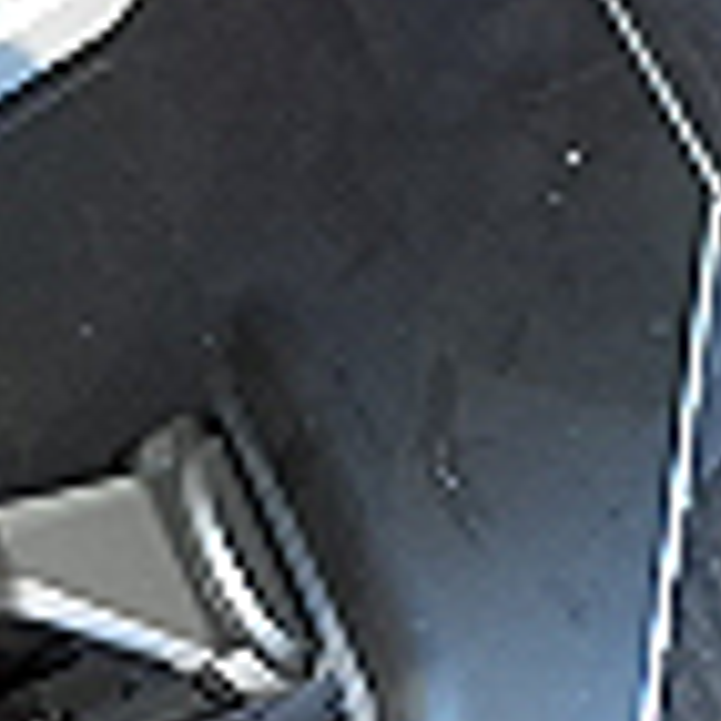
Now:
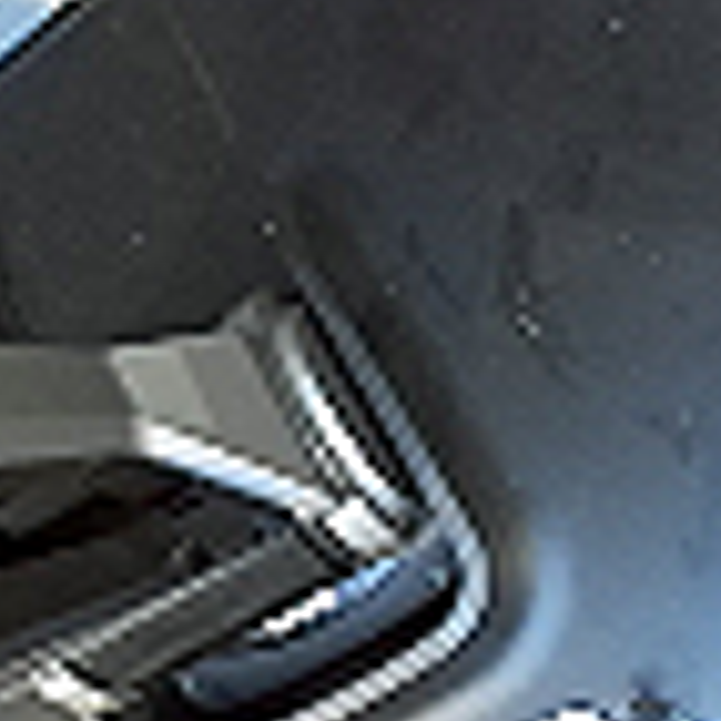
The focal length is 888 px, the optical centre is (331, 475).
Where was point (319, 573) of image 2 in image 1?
[207, 709]
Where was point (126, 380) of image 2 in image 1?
[6, 540]
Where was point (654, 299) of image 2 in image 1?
[565, 469]
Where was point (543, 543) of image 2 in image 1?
[433, 693]
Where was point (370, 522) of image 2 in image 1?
[257, 667]
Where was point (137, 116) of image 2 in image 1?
[97, 207]
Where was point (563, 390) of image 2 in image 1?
[469, 545]
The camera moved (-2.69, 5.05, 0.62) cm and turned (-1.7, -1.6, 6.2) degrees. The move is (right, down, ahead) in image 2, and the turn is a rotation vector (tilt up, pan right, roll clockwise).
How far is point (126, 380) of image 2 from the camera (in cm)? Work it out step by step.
Match in image 1: (6, 540)
Lens distortion: small
Corrected for the turn = (6, 540) rotated by (1.7, 1.6, -6.2) degrees = (42, 546)
Disparity in y = 546 - 380 = 166 px
Pixels from centre = 546 - 475 = 71 px
Depth = (focal length × move down - pixels from centre × move ahead) / disparity = (888 × 5.05 - 71 × 0.62) / 166 = (4484.4 - 44.02) / 166 = 4440.38 / 166 = 26.7 cm
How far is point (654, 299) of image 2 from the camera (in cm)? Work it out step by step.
Match in image 1: (565, 469)
Lens distortion: small
Corrected for the turn = (565, 469) rotated by (1.7, 1.6, -6.2) degrees = (588, 416)
Disparity in y = 416 - 299 = 117 px
Pixels from centre = 416 - 475 = -59 px
Depth = (focal length × move down - pixels from centre × move ahead) / disparity = (888 × 5.05 - (-59) × 0.62) / 117 = (4484.4 - (-36.58)) / 117 = 4520.98 / 117 = 38.6 cm
